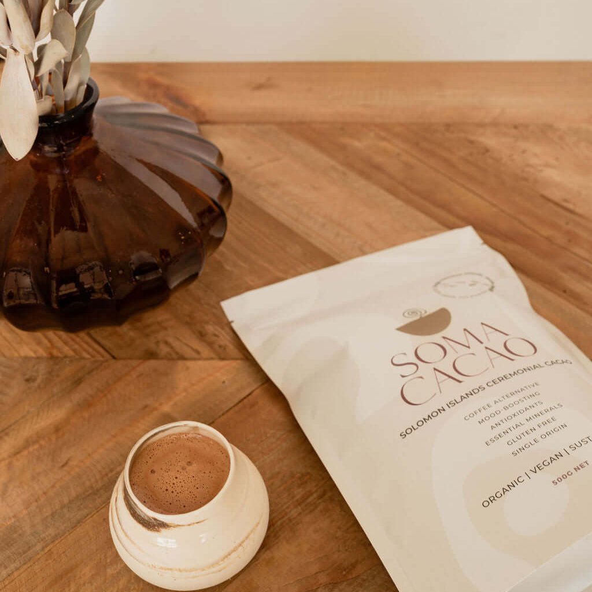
wondering how long the vase neck is
Measure in cm. No need to be exact.
6
How far should the jaws open to grab the frothy cacao drink in cm? No need to be exact.
6
what depth is the cup rim at
Measure in cm. No need to be exact.
66
Does the cup rim have a width larger than 5 cm? Return a boolean.
true
